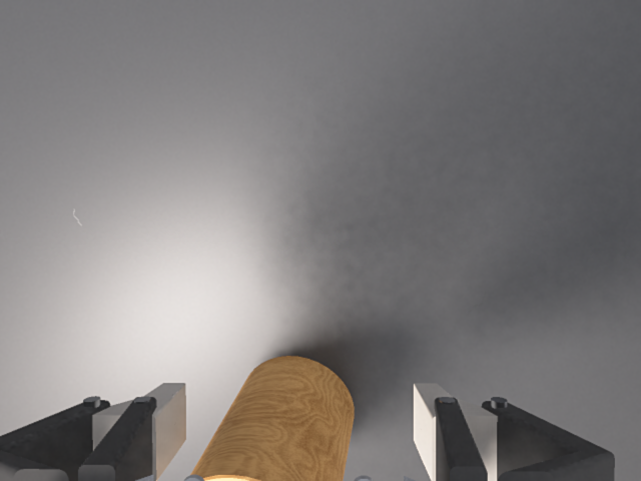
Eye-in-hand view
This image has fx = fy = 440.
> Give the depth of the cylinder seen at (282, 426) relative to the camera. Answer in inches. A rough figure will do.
6 in
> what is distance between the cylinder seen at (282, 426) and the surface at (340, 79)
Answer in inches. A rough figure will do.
5 in
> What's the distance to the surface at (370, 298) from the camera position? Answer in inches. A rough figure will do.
7 in
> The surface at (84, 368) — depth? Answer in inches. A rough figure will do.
9 in
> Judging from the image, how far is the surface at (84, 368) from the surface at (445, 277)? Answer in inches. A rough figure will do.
7 in
